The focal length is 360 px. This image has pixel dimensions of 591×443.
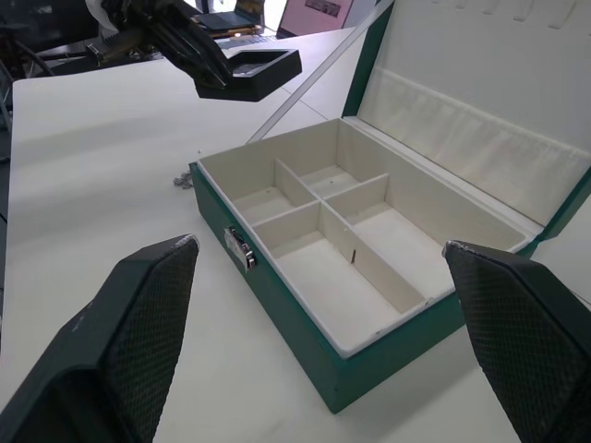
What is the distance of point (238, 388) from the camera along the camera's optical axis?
22.9cm

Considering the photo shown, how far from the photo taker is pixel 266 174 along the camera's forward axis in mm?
366

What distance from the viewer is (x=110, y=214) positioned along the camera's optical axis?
13.97 inches

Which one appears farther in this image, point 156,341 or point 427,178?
point 427,178

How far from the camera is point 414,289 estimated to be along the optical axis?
245mm

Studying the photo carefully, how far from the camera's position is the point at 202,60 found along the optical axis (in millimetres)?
291

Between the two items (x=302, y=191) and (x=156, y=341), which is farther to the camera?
(x=302, y=191)

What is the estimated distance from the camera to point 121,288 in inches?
2.63

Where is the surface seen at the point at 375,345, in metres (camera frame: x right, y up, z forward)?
(0.042, -0.065, 0.189)

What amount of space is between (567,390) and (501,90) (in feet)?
0.885

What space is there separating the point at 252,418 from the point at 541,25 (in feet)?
1.048

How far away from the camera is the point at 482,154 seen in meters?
0.287

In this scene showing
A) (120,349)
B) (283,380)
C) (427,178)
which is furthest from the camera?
(427,178)

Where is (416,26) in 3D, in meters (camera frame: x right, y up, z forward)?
(0.111, 0.176, 0.322)

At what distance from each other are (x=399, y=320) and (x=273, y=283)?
0.080 meters

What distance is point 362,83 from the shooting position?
37.5cm

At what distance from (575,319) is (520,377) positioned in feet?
0.056

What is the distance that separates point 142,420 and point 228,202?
214 mm

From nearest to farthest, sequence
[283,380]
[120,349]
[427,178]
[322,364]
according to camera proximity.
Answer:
[120,349] < [322,364] < [283,380] < [427,178]

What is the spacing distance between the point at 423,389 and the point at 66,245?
31.4 centimetres

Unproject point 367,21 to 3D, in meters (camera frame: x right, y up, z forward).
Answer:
(0.068, 0.189, 0.337)

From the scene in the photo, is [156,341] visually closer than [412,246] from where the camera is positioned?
Yes

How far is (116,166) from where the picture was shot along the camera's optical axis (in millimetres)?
419
